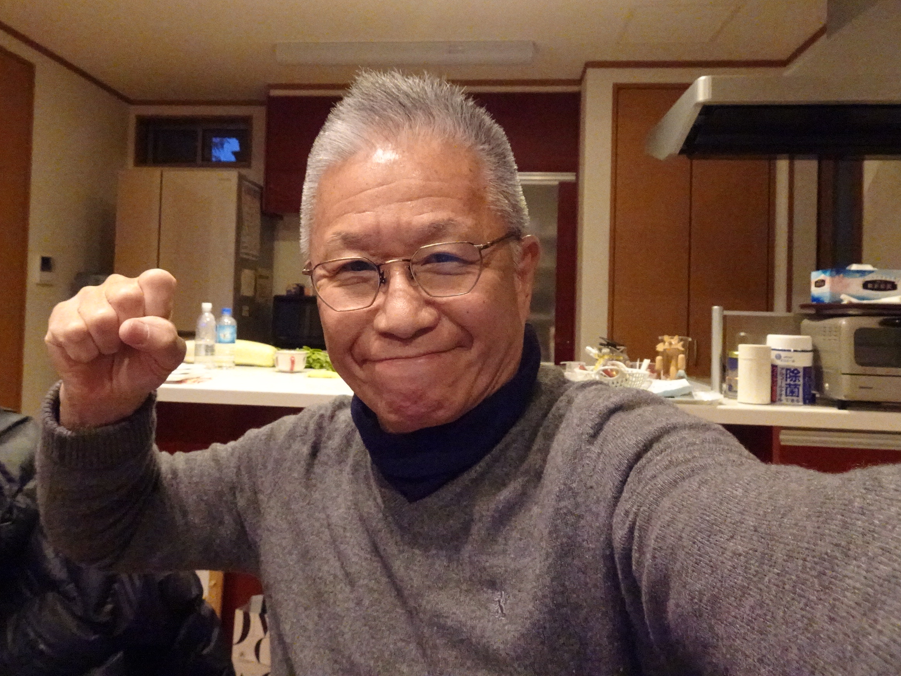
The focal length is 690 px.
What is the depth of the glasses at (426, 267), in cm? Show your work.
Opposite edges: (312, 267), (519, 237)
Real size ≈ 16.3 cm
Size in pixels = √((519 - 312)² + (267 - 237)²) = 209 px
Distance from the camera = focal length · real size / size in pixels = 690 · 16.3 / 209 = 53.8 cm
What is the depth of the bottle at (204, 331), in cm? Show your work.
Opposite edges: (207, 302), (204, 367)
Real size ≈ 22.0 cm
Size in pixels = √((207 - 204)² + (367 - 302)²) = 65 px
Distance from the camera = focal length · real size / size in pixels = 690 · 22.0 / 65 = 233.5 cm
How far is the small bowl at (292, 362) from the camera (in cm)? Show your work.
Opposite edges: (275, 361), (306, 361)
Real size ≈ 10.2 cm
Size in pixels = 306 - 275 = 31 px
Distance from the camera = focal length · real size / size in pixels = 690 · 10.2 / 31 = 227.0 cm
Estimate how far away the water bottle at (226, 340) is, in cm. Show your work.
Opposite edges: (227, 307), (224, 367)
Real size ≈ 20.4 cm
Size in pixels = √((227 - 224)² + (367 - 307)²) = 60 px
Distance from the camera = focal length · real size / size in pixels = 690 · 20.4 / 60 = 234.6 cm
